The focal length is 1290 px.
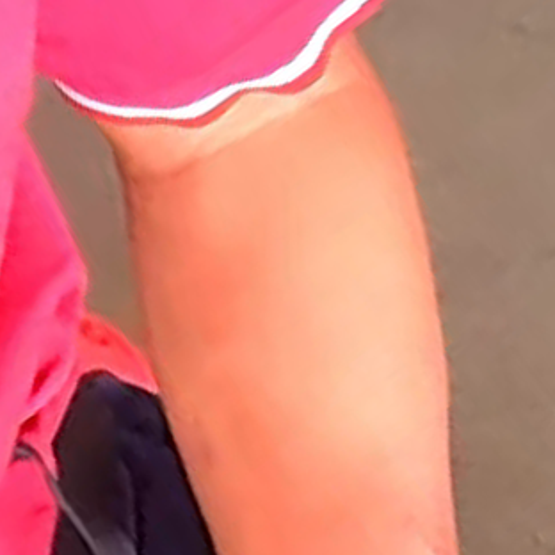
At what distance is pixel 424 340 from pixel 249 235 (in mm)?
62

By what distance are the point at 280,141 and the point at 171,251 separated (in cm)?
4.8

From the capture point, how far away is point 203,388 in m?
0.394

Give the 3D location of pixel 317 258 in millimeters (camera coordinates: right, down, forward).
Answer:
(12, -5, 381)

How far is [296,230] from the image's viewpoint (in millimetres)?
382

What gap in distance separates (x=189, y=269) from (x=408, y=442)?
84 mm

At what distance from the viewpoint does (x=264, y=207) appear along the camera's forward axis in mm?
382

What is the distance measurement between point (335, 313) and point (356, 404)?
27mm

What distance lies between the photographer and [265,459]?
379mm

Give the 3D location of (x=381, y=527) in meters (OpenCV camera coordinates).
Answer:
(0.030, 0.072, 0.367)

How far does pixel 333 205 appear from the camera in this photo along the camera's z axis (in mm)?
387

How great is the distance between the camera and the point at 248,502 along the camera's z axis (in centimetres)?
38.3

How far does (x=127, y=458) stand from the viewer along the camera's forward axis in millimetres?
467

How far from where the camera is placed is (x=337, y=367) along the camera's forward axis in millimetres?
376

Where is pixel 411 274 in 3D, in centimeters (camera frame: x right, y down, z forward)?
(4.1, -0.1, 39.0)

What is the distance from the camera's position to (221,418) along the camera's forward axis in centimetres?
38.9
